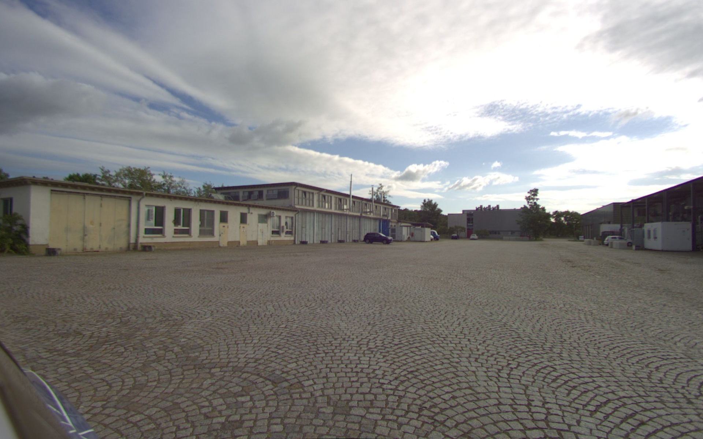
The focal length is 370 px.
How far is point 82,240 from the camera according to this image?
23.0m

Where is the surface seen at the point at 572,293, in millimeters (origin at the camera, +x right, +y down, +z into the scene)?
(5745, 1861, 9273)

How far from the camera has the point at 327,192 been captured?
51634mm

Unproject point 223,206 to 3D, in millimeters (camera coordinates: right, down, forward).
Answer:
(-11229, -1028, 33595)

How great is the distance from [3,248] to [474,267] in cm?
2431

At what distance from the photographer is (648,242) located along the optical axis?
41035 mm

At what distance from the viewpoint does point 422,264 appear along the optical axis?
17966 millimetres

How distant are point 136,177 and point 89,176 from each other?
8.03 meters

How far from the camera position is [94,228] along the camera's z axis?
23.6 meters

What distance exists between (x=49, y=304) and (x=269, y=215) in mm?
32110

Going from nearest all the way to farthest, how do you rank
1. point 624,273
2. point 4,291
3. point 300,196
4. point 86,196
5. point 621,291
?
point 4,291 < point 621,291 < point 624,273 < point 86,196 < point 300,196

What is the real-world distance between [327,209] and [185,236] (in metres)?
24.8

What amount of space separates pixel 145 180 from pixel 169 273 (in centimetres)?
7431

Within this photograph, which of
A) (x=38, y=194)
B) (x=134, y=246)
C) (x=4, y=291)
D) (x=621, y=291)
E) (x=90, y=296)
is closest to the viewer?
(x=90, y=296)

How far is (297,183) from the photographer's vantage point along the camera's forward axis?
1741 inches

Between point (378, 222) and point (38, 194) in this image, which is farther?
point (378, 222)

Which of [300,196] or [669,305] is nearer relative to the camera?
[669,305]

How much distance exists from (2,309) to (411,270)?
11727mm

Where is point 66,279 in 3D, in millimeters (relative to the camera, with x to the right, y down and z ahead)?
(-8217, 1752, 10739)

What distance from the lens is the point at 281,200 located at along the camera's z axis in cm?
4476

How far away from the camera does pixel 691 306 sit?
322 inches

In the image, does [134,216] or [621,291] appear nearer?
[621,291]

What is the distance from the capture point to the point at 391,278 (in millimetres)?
11294
